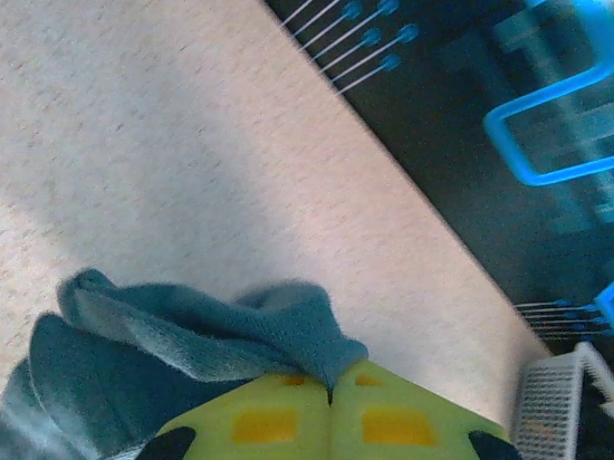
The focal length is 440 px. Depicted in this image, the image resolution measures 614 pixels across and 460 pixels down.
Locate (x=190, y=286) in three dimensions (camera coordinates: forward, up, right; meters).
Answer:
(0.399, -0.051, -0.106)

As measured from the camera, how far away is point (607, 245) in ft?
1.885

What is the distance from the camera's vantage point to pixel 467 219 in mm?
653

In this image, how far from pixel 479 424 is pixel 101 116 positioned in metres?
0.390

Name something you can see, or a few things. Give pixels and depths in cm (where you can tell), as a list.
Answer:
- basket (549, 402): 66.1 cm
- grey t-shirt (234, 329)

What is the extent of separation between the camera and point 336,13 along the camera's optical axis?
19.30 inches

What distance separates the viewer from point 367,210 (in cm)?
56.7

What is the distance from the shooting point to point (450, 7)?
1.414ft

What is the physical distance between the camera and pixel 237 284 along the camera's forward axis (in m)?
0.430

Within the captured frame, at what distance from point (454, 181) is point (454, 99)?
13.3 cm

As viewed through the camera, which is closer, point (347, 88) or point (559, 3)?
point (559, 3)

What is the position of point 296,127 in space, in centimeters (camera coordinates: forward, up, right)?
(51.1, 12.0, -1.2)

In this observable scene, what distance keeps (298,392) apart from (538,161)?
54.6cm

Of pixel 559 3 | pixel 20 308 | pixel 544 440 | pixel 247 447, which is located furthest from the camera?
pixel 544 440

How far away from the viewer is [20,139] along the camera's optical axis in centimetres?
33.4

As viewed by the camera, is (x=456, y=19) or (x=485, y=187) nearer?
(x=456, y=19)

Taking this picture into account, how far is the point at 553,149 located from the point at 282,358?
52.4cm

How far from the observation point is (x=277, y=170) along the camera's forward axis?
1.588ft
